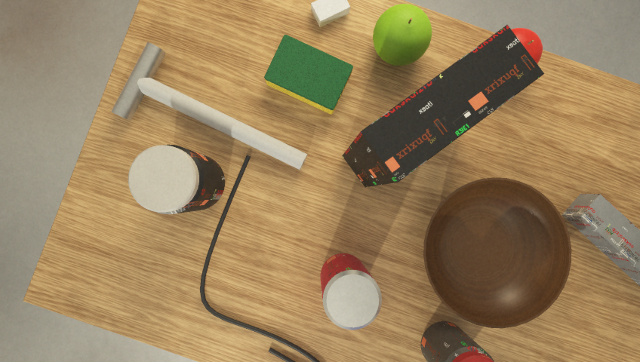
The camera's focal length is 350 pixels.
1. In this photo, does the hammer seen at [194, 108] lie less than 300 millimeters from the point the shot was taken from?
No.
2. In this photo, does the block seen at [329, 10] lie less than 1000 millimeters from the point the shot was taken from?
Yes.
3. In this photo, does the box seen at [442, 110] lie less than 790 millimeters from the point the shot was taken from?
Yes.
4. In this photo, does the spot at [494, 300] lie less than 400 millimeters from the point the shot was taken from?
No.
